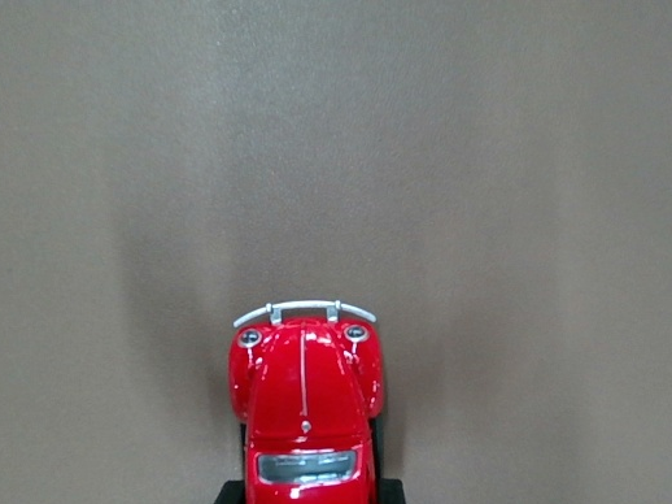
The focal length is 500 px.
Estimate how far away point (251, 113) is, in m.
0.153
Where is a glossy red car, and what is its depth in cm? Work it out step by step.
Pixel: (305, 373)
Endpoints: (245, 462), (376, 462)
Size in the image = 376 - 245 = 131 px
Actual size: about 3.6 cm
Depth = focal length * actual size / size in the image = 500 * 3.6 / 131 = 13.7 cm
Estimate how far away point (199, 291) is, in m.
0.159
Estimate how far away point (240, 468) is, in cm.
16.6
